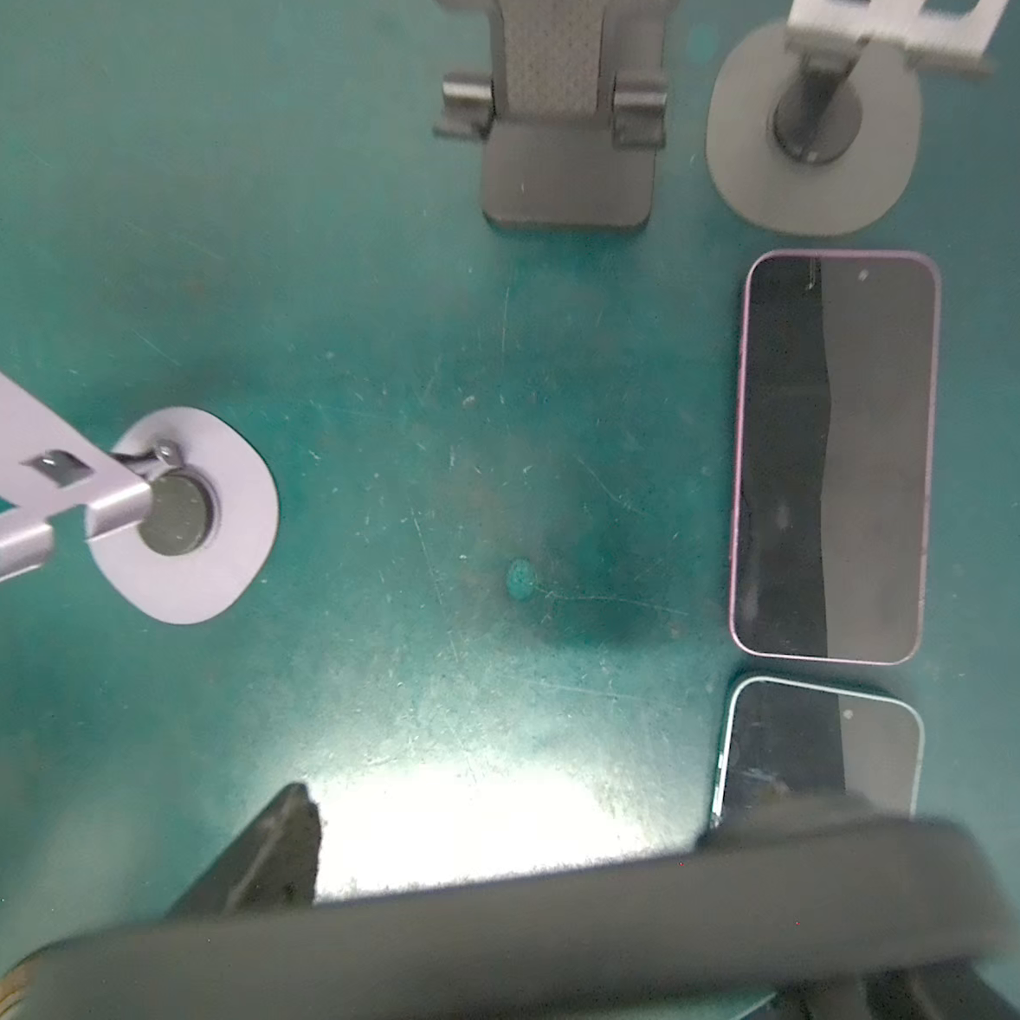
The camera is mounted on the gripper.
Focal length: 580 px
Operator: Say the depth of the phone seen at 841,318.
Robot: about 9.2 in
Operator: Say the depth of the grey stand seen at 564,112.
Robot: about 7.2 in
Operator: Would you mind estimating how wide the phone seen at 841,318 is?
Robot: about 2.9 in
